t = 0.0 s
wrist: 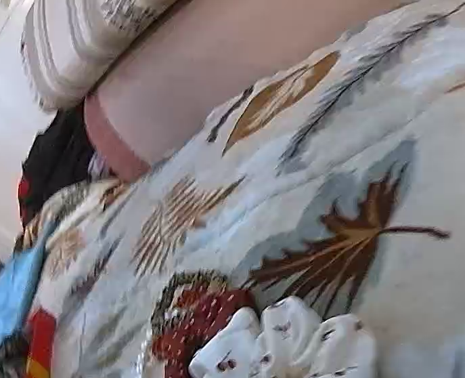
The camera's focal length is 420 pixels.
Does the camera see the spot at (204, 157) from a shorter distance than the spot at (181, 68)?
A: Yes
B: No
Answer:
A: Yes
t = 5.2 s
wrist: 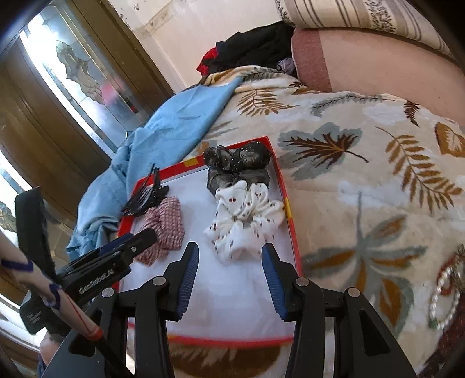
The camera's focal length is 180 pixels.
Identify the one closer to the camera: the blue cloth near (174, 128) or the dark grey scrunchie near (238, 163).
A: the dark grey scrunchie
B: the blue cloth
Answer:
A: the dark grey scrunchie
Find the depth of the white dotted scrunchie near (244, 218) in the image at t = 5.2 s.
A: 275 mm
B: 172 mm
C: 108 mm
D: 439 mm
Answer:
B: 172 mm
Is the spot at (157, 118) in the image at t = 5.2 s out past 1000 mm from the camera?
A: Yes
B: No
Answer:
B: No
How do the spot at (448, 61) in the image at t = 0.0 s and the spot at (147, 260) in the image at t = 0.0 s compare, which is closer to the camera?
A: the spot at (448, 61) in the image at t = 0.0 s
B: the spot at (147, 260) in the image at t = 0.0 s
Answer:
A: the spot at (448, 61) in the image at t = 0.0 s
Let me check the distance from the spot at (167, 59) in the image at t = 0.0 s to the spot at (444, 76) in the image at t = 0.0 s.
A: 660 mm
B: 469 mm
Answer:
B: 469 mm
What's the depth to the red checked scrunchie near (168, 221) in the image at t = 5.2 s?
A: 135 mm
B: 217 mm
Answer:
B: 217 mm
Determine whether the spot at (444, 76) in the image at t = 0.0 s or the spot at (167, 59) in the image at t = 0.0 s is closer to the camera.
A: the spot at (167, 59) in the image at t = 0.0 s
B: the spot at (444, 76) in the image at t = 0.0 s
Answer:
B: the spot at (444, 76) in the image at t = 0.0 s
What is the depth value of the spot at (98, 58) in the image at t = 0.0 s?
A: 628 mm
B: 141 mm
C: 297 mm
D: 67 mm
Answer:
A: 628 mm
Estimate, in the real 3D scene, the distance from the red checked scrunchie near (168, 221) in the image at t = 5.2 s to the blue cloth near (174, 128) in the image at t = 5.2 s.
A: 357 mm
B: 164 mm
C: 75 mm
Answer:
A: 357 mm
